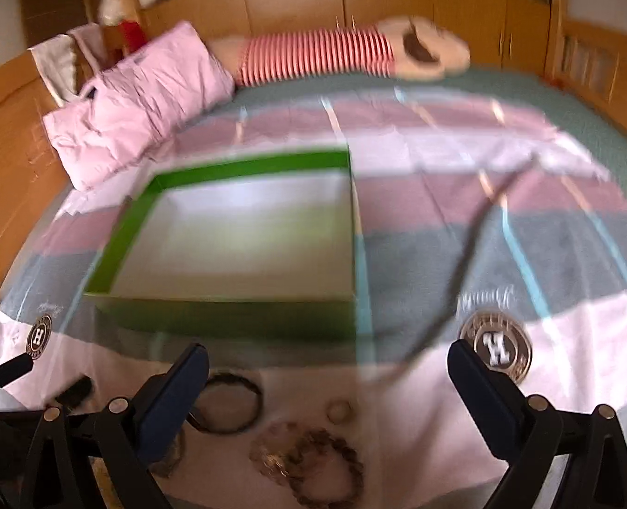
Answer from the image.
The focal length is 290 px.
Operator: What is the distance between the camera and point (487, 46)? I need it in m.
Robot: 0.873m.
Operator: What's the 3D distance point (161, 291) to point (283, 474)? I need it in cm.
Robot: 24.1cm.
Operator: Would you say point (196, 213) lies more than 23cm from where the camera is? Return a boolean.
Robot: True
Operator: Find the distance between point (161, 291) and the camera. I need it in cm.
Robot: 30.6cm.
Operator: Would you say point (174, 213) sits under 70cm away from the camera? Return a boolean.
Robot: True
